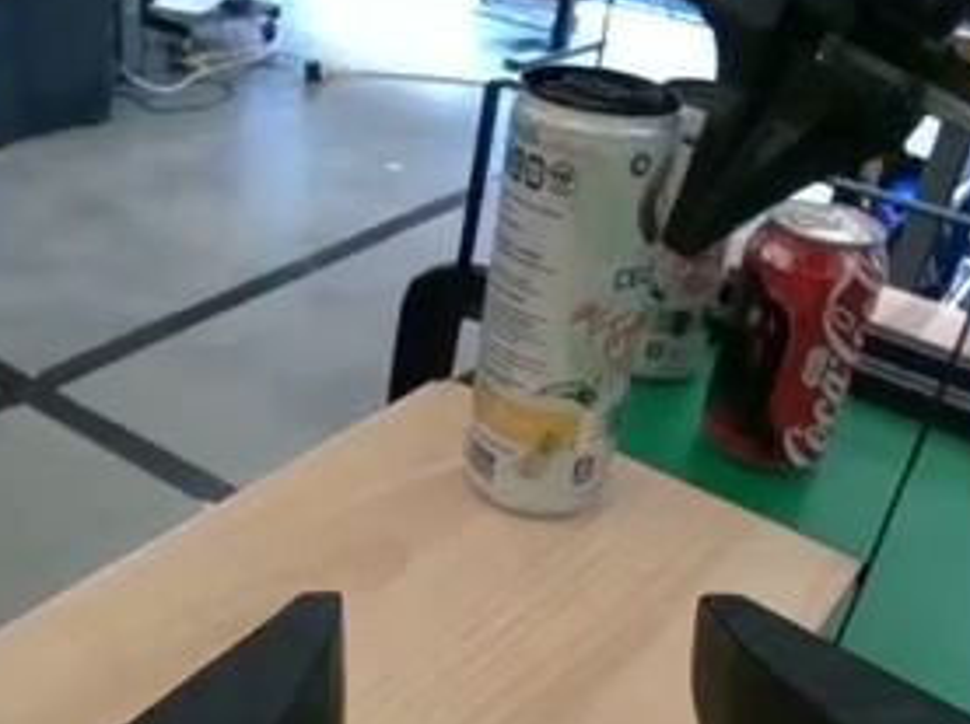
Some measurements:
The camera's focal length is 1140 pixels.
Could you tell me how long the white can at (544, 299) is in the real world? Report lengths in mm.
168 mm.
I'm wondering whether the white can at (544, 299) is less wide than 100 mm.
Yes.
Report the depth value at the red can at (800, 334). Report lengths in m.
0.548 m.
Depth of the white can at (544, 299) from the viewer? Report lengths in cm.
41.3 cm.
